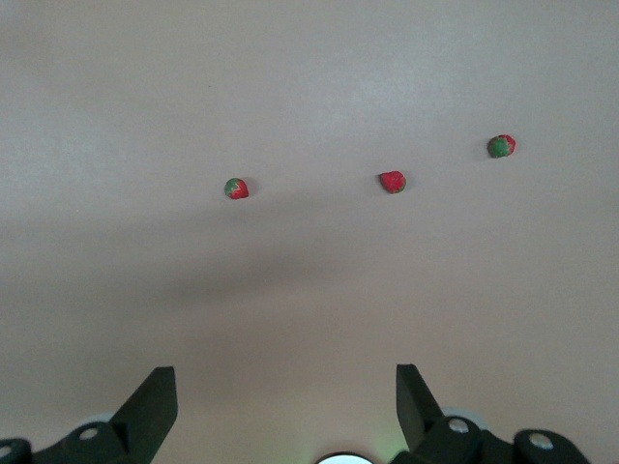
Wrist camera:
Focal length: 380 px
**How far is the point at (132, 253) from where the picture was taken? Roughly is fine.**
The distance from the camera to the point at (132, 253) comes out to 61 cm.

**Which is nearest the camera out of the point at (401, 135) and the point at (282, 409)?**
Comparing how far the point at (401, 135) and the point at (282, 409) are from the camera, the nearer is the point at (401, 135).

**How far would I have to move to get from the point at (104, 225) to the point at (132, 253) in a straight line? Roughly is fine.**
The distance from the point at (104, 225) to the point at (132, 253) is 6 cm.

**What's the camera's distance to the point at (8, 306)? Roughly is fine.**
The photo places the point at (8, 306) at a depth of 65 cm.

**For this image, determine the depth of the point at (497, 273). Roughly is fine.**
The camera sees the point at (497, 273) at a depth of 60 cm.

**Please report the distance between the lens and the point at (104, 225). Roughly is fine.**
Measured from the camera, the point at (104, 225) is 61 cm away.

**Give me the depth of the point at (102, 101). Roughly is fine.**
From the lens, the point at (102, 101) is about 56 cm away.

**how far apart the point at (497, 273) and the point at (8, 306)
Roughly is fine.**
Measured point to point, the point at (497, 273) and the point at (8, 306) are 83 cm apart.

